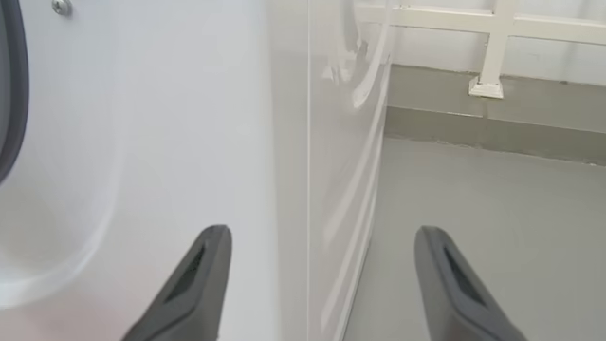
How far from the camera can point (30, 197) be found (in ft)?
0.94

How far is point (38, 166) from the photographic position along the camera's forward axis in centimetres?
27.0

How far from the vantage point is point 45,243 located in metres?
0.30

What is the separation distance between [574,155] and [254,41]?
99.9 cm

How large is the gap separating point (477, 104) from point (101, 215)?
96.5 cm

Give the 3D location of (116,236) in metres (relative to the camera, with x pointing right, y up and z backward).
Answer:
(-0.102, -0.036, -0.252)

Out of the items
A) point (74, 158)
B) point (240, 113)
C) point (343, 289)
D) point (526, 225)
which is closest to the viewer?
point (240, 113)

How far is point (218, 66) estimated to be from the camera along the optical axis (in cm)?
18.2

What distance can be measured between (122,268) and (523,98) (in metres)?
1.05

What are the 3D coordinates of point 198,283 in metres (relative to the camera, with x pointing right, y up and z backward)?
(-0.020, -0.021, -0.086)

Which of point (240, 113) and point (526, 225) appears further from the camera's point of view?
point (526, 225)

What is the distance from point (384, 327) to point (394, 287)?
0.254 ft

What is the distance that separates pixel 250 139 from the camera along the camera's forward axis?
19.5 cm

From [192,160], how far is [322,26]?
0.307 ft

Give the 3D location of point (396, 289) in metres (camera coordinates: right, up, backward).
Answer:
(0.137, -0.175, -0.673)

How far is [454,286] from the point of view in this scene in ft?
0.28

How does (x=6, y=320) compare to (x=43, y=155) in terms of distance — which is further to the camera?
(x=6, y=320)

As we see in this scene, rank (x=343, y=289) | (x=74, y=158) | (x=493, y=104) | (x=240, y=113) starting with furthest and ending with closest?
1. (x=493, y=104)
2. (x=343, y=289)
3. (x=74, y=158)
4. (x=240, y=113)

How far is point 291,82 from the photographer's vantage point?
203 millimetres

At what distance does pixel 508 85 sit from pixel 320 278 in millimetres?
1006

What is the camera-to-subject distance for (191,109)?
0.641 ft

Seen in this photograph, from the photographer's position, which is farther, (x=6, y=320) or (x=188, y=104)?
(x=6, y=320)

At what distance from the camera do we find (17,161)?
10.79 inches
